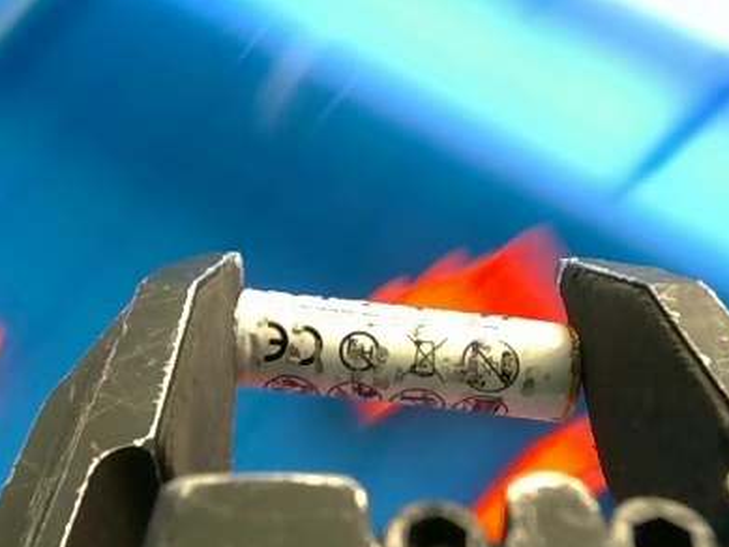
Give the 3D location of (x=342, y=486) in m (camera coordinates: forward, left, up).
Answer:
(0.058, 0.002, -0.017)

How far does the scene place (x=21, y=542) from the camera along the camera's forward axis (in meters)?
0.06

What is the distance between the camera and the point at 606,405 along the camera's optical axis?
0.300 feet

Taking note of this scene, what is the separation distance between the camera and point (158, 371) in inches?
2.69

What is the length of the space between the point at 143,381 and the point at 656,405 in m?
0.05

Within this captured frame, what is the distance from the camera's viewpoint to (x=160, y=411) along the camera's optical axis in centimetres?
6.4

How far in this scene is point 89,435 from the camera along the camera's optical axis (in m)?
0.06

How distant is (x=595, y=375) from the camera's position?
96 millimetres

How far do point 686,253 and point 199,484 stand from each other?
19.6 cm

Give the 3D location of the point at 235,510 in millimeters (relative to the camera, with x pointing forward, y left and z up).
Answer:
(56, 10, -18)

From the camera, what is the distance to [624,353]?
8.5cm

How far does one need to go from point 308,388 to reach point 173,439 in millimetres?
38

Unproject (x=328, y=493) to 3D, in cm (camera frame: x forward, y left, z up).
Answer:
(5.8, 0.3, -1.7)

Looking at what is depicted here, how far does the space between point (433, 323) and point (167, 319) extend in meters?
0.04

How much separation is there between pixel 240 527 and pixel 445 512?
1.6 centimetres

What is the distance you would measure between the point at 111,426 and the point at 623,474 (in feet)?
0.19

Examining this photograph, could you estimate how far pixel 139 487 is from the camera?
0.06 meters

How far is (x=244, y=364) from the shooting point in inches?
3.88
